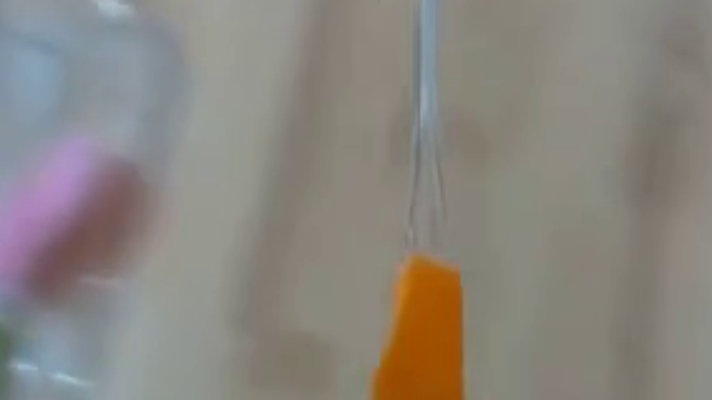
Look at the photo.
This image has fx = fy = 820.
Range to the surface at (x=21, y=283)? A rough figure will do. Answer: 30 cm
Give the 3D distance separating the surface at (x=137, y=381) and the surface at (x=21, y=283). A rough figure will do. Answer: 7 cm
Quick one: the surface at (x=1, y=285) or the surface at (x=476, y=242), which is farther out from the camera? Answer: the surface at (x=1, y=285)
